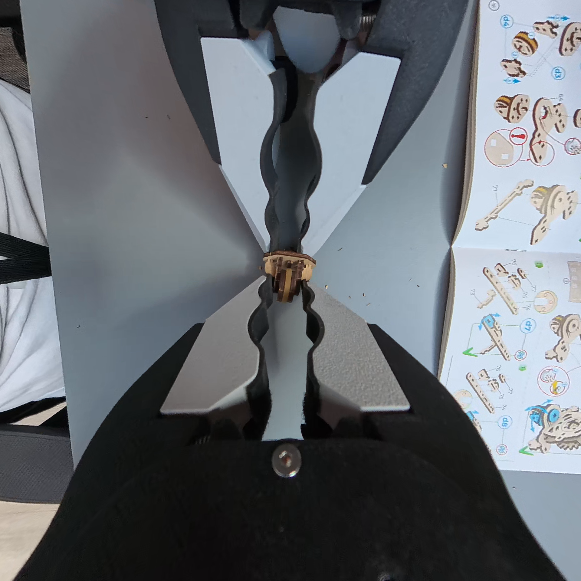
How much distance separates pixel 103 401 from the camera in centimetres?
17.1

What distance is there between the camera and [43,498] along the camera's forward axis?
301 mm

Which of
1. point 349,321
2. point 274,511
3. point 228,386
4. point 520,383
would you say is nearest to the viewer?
point 274,511

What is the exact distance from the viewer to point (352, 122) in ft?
0.29

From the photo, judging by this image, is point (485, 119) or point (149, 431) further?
point (485, 119)

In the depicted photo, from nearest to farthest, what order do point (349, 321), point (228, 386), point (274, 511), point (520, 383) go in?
1. point (274, 511)
2. point (228, 386)
3. point (349, 321)
4. point (520, 383)

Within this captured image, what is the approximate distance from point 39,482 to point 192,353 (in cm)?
41.3

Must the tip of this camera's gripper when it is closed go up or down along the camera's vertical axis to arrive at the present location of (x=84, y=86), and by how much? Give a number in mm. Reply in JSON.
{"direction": "up", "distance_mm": 114}

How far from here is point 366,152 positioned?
0.10 m

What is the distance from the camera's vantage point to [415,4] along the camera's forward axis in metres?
0.07

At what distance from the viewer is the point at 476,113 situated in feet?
0.47

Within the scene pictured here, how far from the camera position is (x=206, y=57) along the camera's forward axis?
0.08m

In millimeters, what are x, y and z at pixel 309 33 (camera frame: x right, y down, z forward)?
(7, -95, 90)

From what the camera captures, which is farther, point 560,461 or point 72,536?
point 560,461

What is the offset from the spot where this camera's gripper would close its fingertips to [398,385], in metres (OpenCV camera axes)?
(0.032, 0.040, -0.084)

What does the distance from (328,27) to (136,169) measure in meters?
0.13

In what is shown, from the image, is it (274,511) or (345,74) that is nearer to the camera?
(274,511)

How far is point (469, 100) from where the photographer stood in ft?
0.49

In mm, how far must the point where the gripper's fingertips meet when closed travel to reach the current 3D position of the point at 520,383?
176

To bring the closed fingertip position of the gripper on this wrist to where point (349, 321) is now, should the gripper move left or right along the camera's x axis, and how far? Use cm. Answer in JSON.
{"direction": "right", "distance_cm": 2.4}

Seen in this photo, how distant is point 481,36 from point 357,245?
0.14m

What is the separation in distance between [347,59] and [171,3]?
5.8 cm

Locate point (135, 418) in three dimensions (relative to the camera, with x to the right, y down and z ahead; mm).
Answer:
(-39, 32, 62)

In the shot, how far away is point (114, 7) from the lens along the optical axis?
148mm

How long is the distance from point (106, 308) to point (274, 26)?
0.18 metres

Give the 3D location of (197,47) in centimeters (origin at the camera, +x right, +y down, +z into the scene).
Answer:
(-3.1, -8.2, 8.2)
